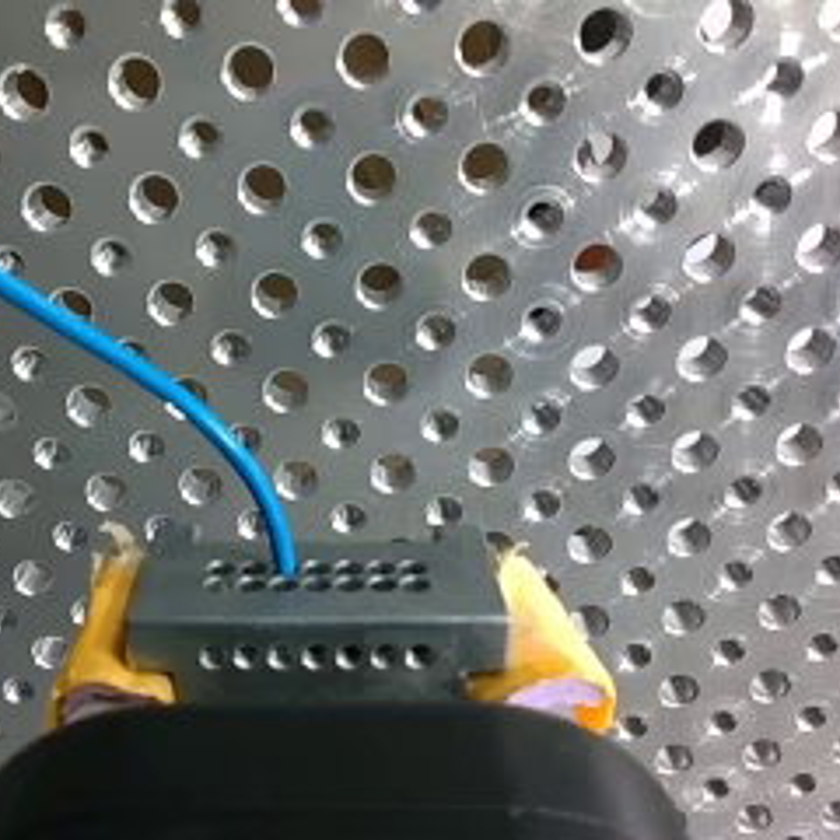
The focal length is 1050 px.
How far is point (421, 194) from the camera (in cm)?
19.2
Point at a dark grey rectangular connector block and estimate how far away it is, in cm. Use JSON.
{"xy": [372, 628], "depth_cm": 11.0}
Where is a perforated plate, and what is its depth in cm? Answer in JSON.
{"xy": [575, 260], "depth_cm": 19.9}
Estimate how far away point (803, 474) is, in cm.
21.4
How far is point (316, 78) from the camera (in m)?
0.184
